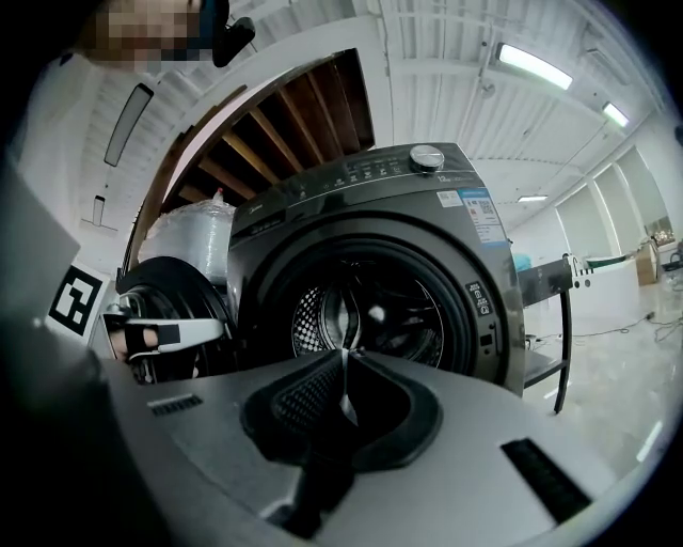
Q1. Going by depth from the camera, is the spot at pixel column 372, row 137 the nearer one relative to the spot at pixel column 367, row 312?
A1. no

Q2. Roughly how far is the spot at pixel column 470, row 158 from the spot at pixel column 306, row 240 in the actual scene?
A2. Straight line: 342.9 centimetres.

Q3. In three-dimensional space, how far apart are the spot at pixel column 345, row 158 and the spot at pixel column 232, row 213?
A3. My estimate is 66.9 centimetres.

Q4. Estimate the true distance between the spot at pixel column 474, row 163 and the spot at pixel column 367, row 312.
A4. Around 330.2 centimetres.

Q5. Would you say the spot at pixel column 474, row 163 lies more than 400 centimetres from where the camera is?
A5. no

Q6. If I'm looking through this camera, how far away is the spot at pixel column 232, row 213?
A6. Somewhere near 66.7 centimetres.

